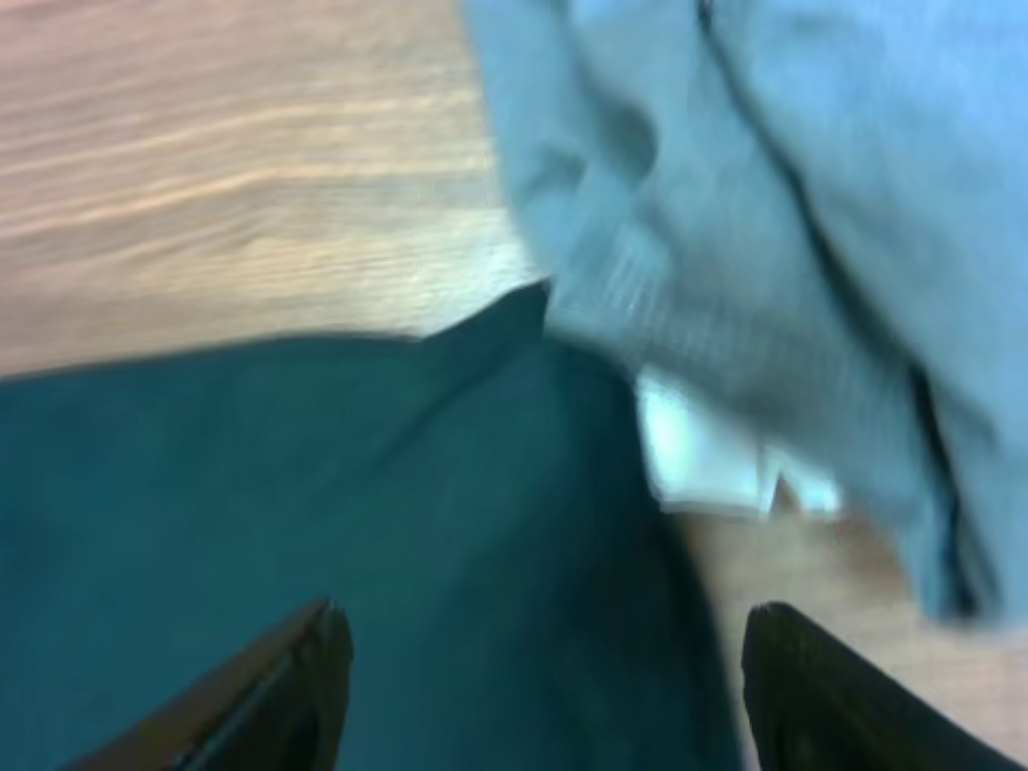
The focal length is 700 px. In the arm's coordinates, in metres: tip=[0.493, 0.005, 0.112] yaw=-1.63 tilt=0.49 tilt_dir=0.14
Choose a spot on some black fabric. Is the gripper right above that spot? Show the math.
Black fabric: pixel (118, 506)
Going straight down, the gripper lands at: (587, 519)
Offset right in the image ≈ -0.154 m
Offset up in the image ≈ 0.000 m
Image right, in the arm's axes = (cos(yaw), sin(yaw)) = (cos(-1.63), sin(-1.63)) = (-0.059, -0.998)
Image up, in the arm's axes = (-sin(yaw), cos(yaw)) = (0.998, -0.059)
Move = offset right · image right + offset up · image up = -0.154 · (-0.059, -0.998) + 0.000 · (0.998, -0.059) = (0.009, 0.154) m
Target = tip + move = (0.493, 0.005) + (0.009, 0.154) = (0.502, 0.159) m
Distance to move = √(0.009² + 0.154²) = 0.154 m
Lined up (within 0.02 m)? 0.154 ≥ 0.02, so no
